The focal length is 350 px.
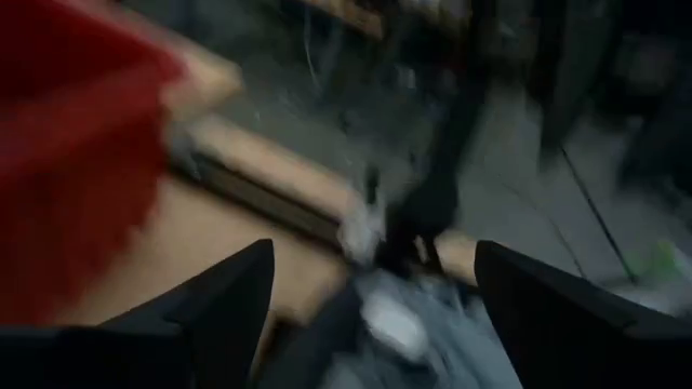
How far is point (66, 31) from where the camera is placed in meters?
0.318

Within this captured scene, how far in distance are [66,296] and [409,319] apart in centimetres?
34.1

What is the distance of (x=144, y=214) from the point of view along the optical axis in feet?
1.269

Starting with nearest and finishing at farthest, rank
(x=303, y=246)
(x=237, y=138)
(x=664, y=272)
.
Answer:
(x=664, y=272) < (x=303, y=246) < (x=237, y=138)

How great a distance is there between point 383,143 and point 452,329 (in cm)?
231.5

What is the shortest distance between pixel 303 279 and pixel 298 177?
8.46 inches

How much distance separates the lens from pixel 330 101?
2.819 m

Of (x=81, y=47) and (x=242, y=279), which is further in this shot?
(x=81, y=47)

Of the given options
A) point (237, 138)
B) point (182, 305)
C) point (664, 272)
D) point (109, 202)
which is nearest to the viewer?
point (182, 305)

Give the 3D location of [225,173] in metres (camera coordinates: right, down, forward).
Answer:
(-0.201, -0.040, 0.571)

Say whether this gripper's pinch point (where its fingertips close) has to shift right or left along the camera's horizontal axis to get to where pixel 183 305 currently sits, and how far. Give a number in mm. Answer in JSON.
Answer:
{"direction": "left", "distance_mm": 41}

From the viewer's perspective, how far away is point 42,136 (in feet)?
0.649

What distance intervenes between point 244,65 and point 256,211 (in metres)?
2.491

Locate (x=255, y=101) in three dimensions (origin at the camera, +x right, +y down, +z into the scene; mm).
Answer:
(-637, -665, 2401)

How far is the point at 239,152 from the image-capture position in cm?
62.9

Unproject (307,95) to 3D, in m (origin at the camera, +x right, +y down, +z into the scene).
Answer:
(-0.318, -0.796, 2.726)

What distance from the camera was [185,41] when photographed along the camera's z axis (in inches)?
102.62

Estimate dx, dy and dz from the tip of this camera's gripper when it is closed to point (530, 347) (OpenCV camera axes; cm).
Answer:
(3.2, 1.6, -2.8)

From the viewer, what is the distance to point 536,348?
0.079 meters

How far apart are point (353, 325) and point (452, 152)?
25.5 centimetres

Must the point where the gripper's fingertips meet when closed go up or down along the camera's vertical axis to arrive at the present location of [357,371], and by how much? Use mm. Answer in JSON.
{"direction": "down", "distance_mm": 153}

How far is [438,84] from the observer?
8.894 ft

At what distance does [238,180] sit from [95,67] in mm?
265

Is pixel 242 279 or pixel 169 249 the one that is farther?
pixel 169 249

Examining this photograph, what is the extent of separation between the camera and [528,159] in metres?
3.378

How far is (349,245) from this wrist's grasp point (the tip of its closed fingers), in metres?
0.438

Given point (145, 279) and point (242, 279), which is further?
point (145, 279)
